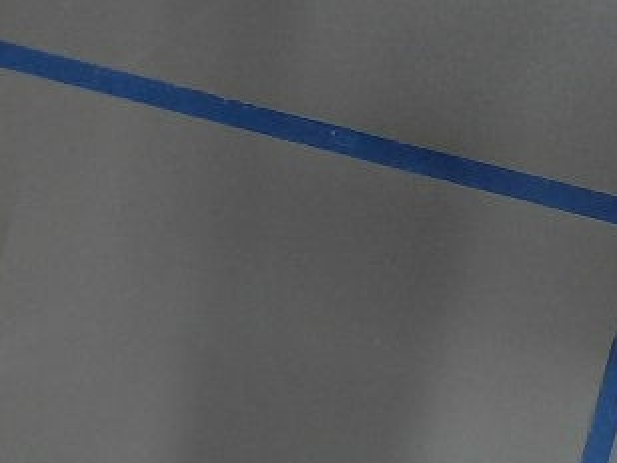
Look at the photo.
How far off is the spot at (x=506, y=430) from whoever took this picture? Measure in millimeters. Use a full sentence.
The spot at (x=506, y=430) is at a depth of 334 millimetres.
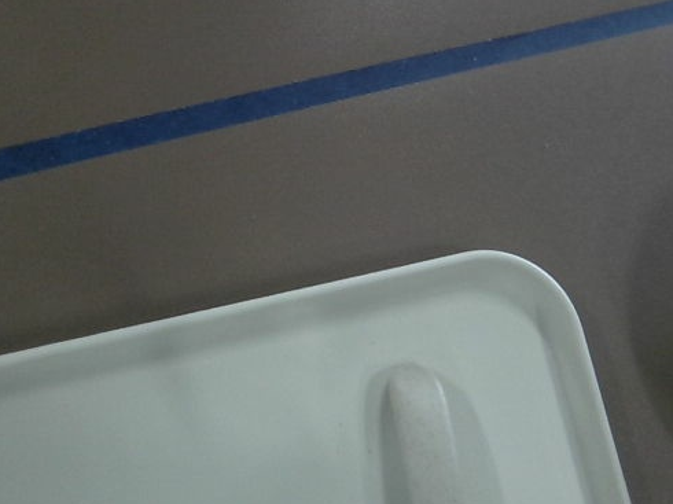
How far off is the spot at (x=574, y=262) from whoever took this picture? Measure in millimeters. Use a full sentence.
The spot at (x=574, y=262) is at a depth of 231 millimetres.
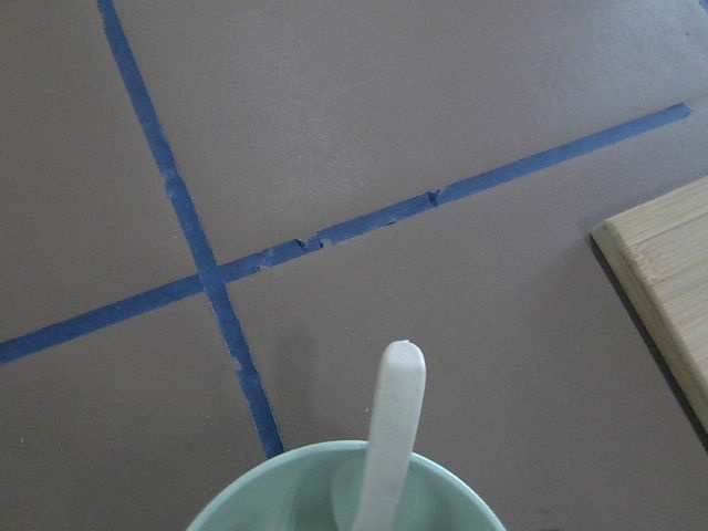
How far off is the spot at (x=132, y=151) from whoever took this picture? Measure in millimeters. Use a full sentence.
The spot at (x=132, y=151) is at a depth of 272 millimetres.
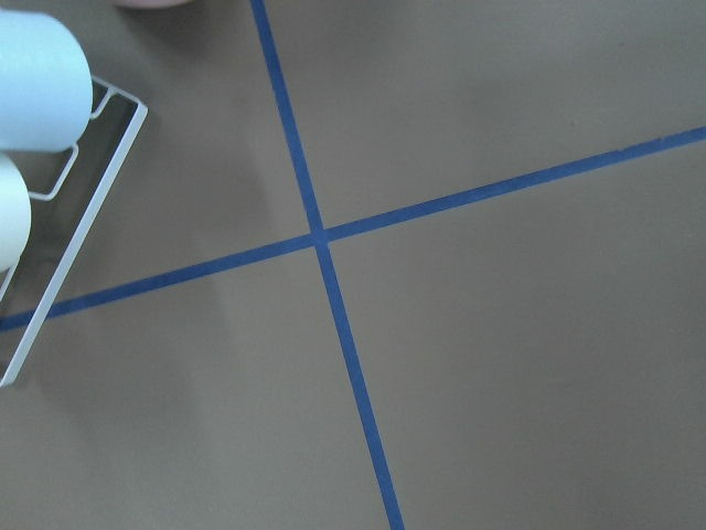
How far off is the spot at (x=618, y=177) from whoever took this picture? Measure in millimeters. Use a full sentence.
The spot at (x=618, y=177) is at a depth of 384 millimetres.
